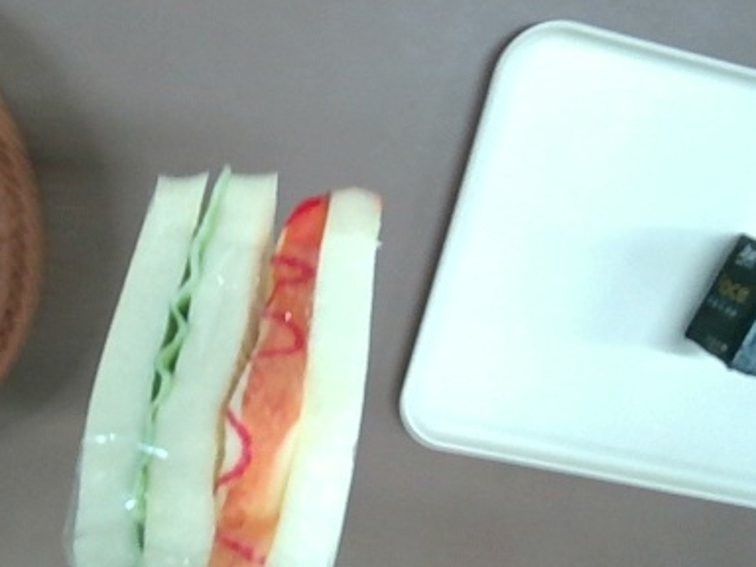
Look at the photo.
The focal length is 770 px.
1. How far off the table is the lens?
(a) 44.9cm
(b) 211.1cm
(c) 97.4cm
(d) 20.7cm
(a)
